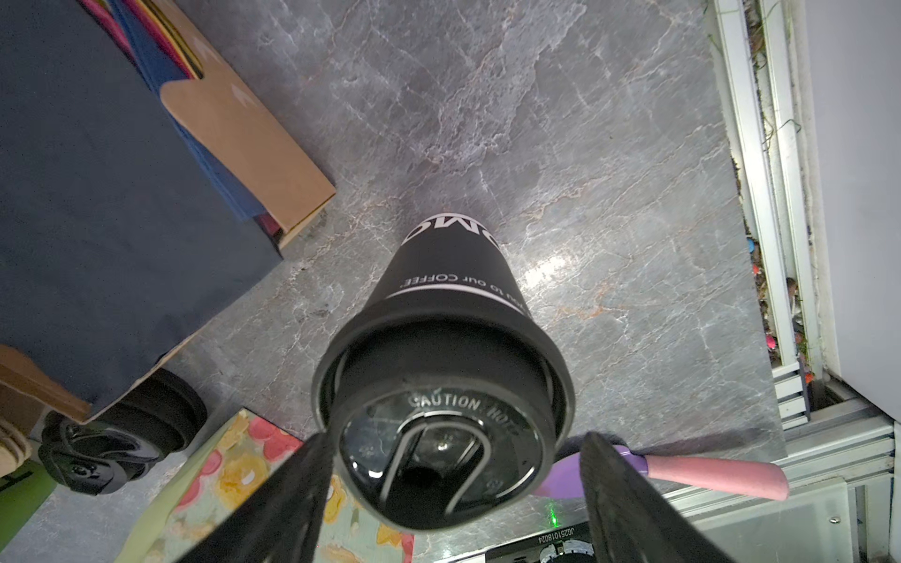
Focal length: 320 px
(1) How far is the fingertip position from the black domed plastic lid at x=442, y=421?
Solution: 1.4 cm.
